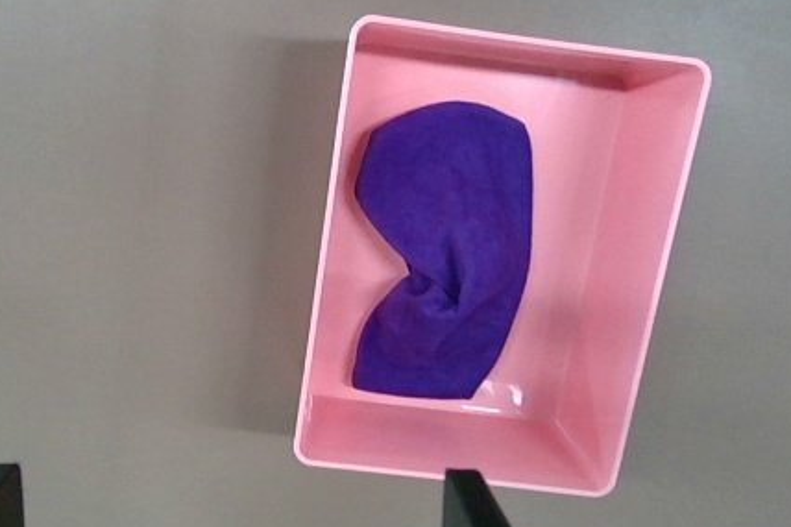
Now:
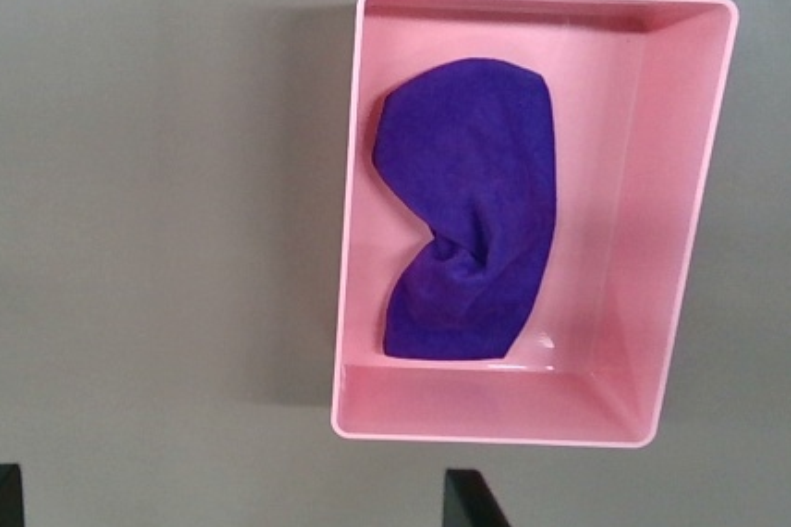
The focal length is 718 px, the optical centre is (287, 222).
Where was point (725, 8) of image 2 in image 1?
[699, 70]
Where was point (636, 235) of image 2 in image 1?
[606, 286]
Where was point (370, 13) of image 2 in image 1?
[362, 49]
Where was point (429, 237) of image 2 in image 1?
[405, 272]
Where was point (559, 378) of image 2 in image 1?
[523, 423]
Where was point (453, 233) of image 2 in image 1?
[428, 270]
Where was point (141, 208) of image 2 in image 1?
[124, 221]
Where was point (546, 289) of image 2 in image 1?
[516, 333]
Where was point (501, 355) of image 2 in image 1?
[468, 396]
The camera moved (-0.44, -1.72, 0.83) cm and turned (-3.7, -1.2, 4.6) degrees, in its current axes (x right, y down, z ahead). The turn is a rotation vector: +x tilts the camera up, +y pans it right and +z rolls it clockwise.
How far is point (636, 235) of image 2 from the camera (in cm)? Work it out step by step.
Match in image 1: (606, 286)
Lens distortion: small
With the camera's turn undone = (606, 286) rotated by (3.7, 1.2, -4.6) degrees = (626, 213)
Shift in y = 213 - 235 = -22 px
Pixels from centre = 213 - 222 = -9 px
Depth = (focal length * move down - pixels from centre * move ahead) / shift = (718 * (-1.72) - (-9) * 0.83) / (-22) = (-1234.96 - (-7.47)) / (-22) = -1227.49 / (-22) = 55.8 cm
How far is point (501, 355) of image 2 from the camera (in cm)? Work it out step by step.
Match in image 1: (468, 396)
Lens distortion: small
With the camera's turn undone = (468, 396) rotated by (3.7, 1.2, -4.6) degrees = (493, 333)
Shift in y = 333 - 355 = -22 px
Pixels from centre = 333 - 222 = 111 px
Depth = (focal length * move down - pixels from centre * move ahead) / shift = (718 * (-1.72) - 111 * 0.83) / (-22) = (-1234.96 - 92.13) / (-22) = -1327.09 / (-22) = 60.3 cm
